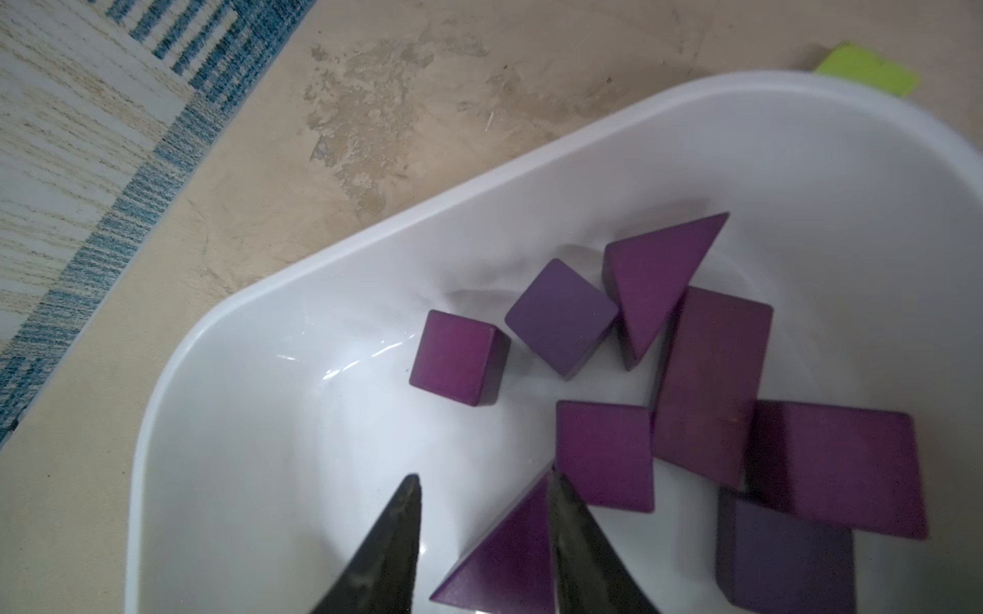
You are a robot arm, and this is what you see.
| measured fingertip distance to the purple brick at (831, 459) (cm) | 9.8 |
